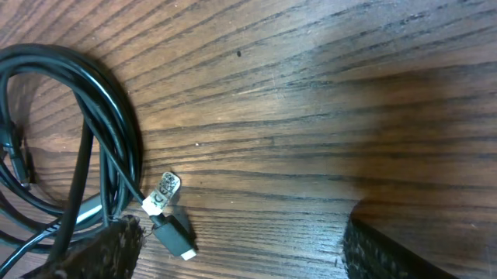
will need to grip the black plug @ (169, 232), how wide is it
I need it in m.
0.013 metres
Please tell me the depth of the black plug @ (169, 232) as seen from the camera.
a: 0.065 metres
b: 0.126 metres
b
